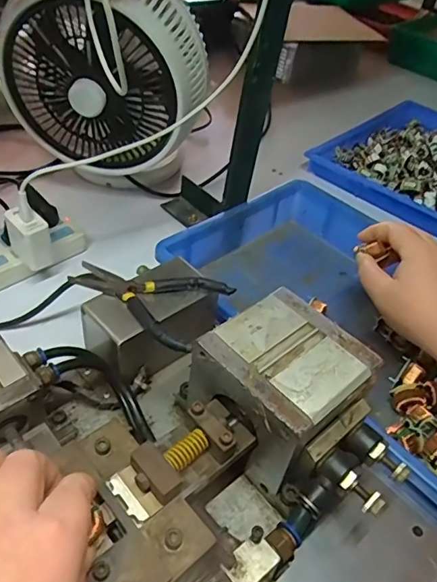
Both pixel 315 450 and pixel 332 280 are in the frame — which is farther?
pixel 332 280

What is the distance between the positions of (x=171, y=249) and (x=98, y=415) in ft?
0.654

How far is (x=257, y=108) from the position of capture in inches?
20.02

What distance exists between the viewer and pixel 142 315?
0.376 m

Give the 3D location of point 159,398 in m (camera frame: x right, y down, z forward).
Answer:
(-0.049, 0.089, 0.406)

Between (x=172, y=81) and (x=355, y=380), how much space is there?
1.213 ft

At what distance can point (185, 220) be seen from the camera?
2.136 feet

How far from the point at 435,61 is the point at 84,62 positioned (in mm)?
926

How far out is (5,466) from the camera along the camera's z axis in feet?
0.765

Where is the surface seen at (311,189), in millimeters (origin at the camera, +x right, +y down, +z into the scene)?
(117, -129, 630)

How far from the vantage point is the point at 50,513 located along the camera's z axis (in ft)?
0.685

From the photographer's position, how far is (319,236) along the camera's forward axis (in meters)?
0.645

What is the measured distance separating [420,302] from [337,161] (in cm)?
41.0

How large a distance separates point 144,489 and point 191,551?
1.74 inches

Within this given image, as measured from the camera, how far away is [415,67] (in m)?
1.175

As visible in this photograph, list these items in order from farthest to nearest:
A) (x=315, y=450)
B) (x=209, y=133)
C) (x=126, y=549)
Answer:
(x=209, y=133) → (x=315, y=450) → (x=126, y=549)

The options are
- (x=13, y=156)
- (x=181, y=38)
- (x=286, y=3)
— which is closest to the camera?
(x=286, y=3)

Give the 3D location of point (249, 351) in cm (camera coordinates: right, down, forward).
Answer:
(2.0, 4.0, 33.3)

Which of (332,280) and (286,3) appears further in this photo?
(332,280)

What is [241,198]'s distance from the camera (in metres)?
0.601

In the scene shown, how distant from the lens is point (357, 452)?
341mm

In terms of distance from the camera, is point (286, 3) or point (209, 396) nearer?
point (209, 396)

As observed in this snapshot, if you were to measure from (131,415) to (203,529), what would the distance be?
11.2 centimetres
